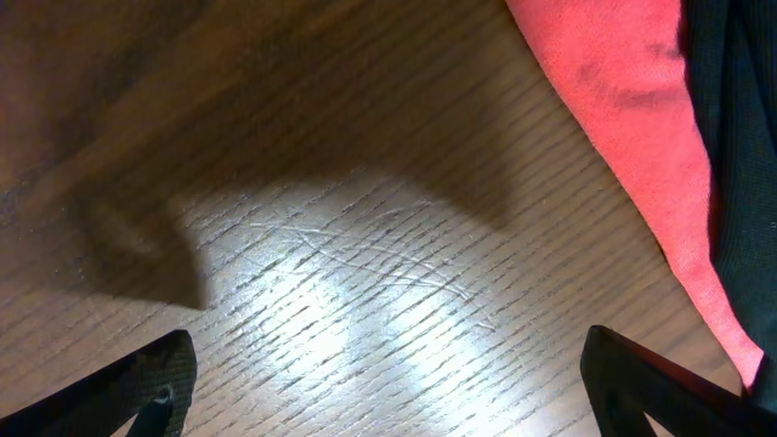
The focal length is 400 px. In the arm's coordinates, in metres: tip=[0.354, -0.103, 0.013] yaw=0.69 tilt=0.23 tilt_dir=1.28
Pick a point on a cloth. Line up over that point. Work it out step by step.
Cloth: at (732, 30)
Where the gripper would land: (369, 312)
Offset right in the image ≈ 0.091 m
Offset up in the image ≈ 0.078 m
Image right, in the arm's axes = (cos(yaw), sin(yaw)) = (cos(0.69), sin(0.69)) = (0.771, 0.637)
Image up, in the arm's axes = (-sin(yaw), cos(yaw)) = (-0.637, 0.771)
Move = offset right × image right + offset up × image up = 0.091 × (0.771, 0.637) + 0.078 × (-0.637, 0.771) = (0.020, 0.118) m
New position = tip + move = (0.354, -0.103) + (0.020, 0.118) = (0.374, 0.015) m
Length of the move = √(0.020² + 0.118²) = 0.120 m
Already lined up (within 0.02 m)? 0.120 ≥ 0.02, so no
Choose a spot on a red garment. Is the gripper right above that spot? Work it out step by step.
Red garment: at (605, 41)
Where the gripper would land: (369, 312)
Offset right in the image ≈ 0.058 m
Offset up in the image ≈ 0.075 m
Image right, in the arm's axes = (cos(yaw), sin(yaw)) = (cos(0.69), sin(0.69)) = (0.771, 0.637)
Image up, in the arm's axes = (-sin(yaw), cos(yaw)) = (-0.637, 0.771)
Move = offset right × image right + offset up × image up = 0.058 × (0.771, 0.637) + 0.075 × (-0.637, 0.771) = (-0.003, 0.095) m
New position = tip + move = (0.354, -0.103) + (-0.003, 0.095) = (0.351, -0.008) m
Length of the move = √((-0.003)² + 0.095²) = 0.095 m
Lined up (within 0.02 m)? 0.095 ≥ 0.02, so no
